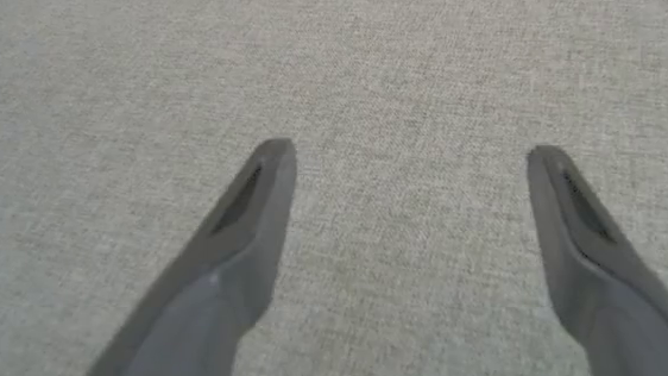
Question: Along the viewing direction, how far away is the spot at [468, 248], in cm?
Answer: Looks like 14.5 cm.

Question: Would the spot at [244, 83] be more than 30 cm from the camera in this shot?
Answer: no

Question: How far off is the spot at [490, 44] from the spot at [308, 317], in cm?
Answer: It's about 11.3 cm.

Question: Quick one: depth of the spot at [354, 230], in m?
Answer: It's about 0.157 m away.

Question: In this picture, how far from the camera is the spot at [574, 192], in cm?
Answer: It's about 9.2 cm away.

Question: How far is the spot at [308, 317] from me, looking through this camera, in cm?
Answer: Looks like 14.3 cm.

